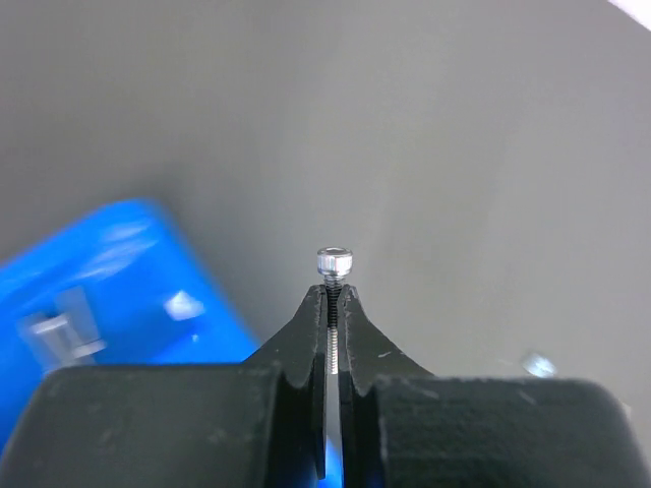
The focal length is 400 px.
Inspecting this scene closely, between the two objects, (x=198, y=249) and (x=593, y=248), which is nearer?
(x=198, y=249)

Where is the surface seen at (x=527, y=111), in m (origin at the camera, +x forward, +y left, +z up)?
(0.396, -0.198, 0.134)

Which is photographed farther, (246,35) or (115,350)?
(246,35)

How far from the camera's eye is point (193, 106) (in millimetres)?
310

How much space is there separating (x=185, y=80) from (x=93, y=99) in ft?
0.223

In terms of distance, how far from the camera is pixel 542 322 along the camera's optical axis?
398 millimetres

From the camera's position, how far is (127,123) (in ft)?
0.975

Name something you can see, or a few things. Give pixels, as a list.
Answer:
- small silver-grey metal screw (333, 262)

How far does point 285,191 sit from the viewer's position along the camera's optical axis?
1.079 ft

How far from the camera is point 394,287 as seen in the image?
1.163ft

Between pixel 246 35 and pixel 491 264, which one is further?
pixel 491 264

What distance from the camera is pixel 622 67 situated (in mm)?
431

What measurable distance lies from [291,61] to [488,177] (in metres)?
0.212

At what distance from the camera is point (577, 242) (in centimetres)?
41.1

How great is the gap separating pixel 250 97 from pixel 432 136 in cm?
16.7

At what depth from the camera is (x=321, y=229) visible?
33.7 centimetres

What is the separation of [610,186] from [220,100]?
0.410 m

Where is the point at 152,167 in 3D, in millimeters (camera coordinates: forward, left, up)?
(301, 136, 59)
